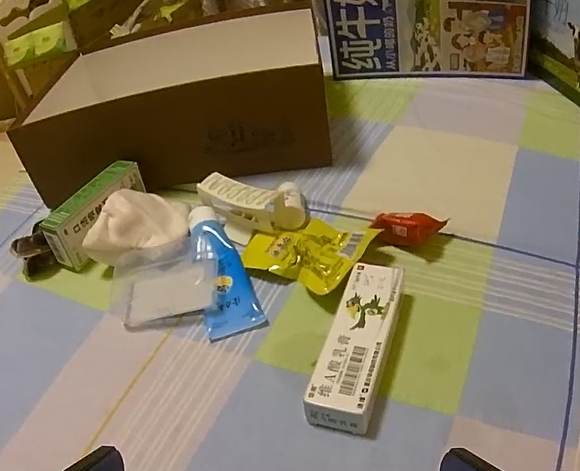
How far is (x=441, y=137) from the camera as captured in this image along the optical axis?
534mm

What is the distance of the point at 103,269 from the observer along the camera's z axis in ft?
1.46

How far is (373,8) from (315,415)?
0.52 m

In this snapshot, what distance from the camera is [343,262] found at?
0.38 metres

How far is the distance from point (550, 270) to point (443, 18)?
0.39m

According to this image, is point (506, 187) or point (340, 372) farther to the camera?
point (506, 187)

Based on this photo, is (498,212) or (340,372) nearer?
(340,372)

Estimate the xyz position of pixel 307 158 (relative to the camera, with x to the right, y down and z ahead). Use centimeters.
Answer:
(1.8, -8.0, 50.7)

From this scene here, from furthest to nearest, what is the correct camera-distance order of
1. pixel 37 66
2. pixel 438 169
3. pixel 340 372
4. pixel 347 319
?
pixel 37 66 > pixel 438 169 > pixel 347 319 > pixel 340 372

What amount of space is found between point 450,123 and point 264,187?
0.778 ft

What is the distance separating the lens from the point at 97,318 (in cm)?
39.6

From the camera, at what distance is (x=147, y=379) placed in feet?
1.12

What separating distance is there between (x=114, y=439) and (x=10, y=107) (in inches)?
71.26

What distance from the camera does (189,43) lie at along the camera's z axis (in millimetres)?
653

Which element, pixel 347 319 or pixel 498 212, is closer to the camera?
pixel 347 319

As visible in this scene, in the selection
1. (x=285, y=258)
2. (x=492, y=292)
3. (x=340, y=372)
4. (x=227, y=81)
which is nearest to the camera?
(x=340, y=372)

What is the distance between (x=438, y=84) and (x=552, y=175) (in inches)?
9.15

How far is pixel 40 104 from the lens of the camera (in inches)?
21.20

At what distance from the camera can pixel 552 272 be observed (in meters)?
0.37

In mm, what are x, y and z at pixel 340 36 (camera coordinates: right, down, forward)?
(67, -271, 626)

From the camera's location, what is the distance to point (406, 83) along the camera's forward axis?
643 mm

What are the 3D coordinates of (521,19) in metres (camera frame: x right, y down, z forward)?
(0.306, -0.307, 0.571)

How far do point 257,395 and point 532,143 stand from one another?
0.42 metres
